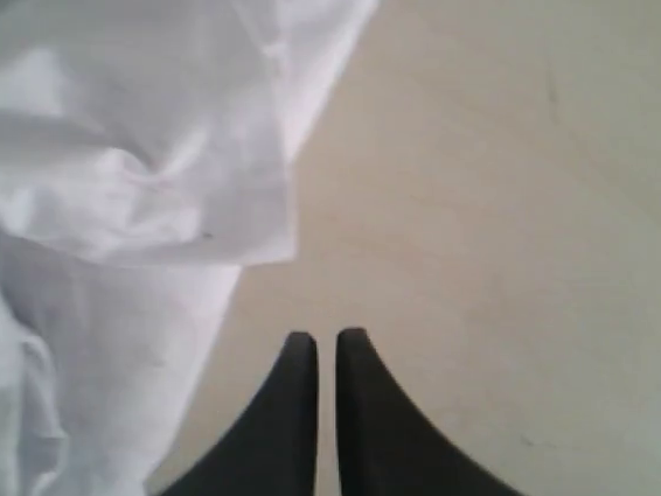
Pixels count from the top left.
Give the depth of the spot at pixel 187,431 relative to the camera. In cm, please. Answer: It's roughly 29.0 centimeters from the lens.
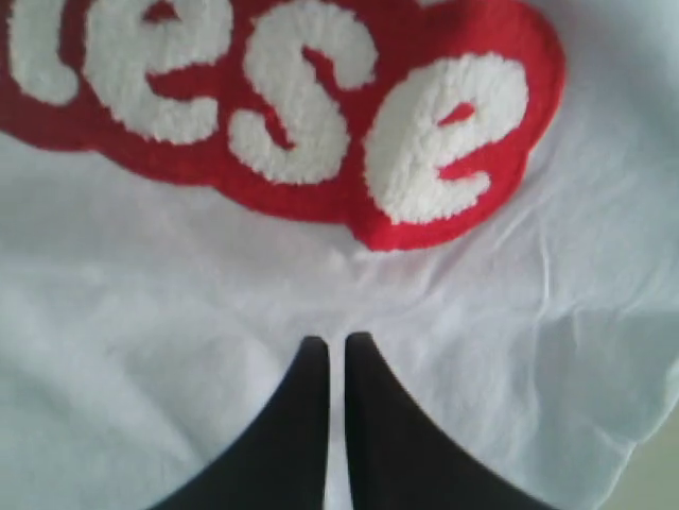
Give the depth of the spot at pixel 519,341 relative to the camera. In cm, please. Answer: It's roughly 17.4 centimeters from the lens.
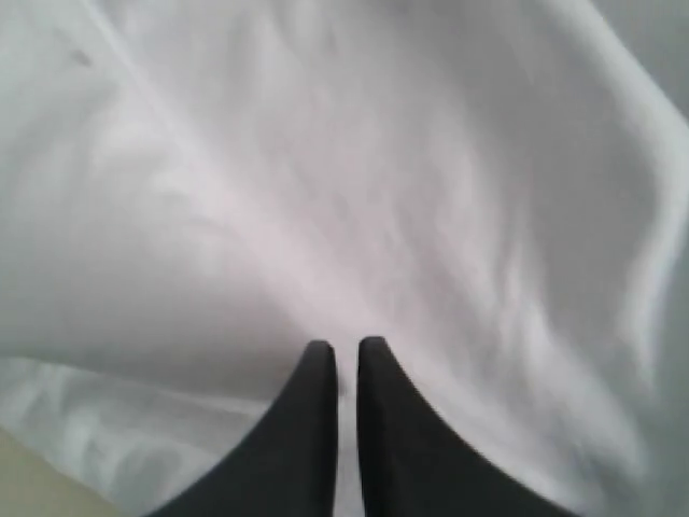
Give the depth of the spot at pixel 640,269 relative to the camera. In cm, please. Answer: It's roughly 14.2 centimeters from the lens.
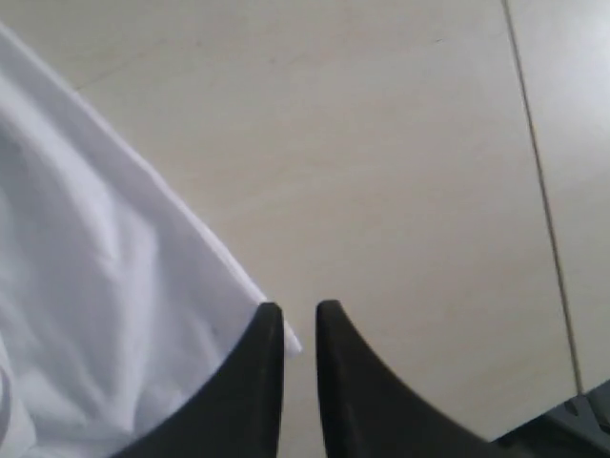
Give the depth of the spot at pixel 513,137 relative to the camera. In cm, please. Answer: It's roughly 35.9 centimeters from the lens.
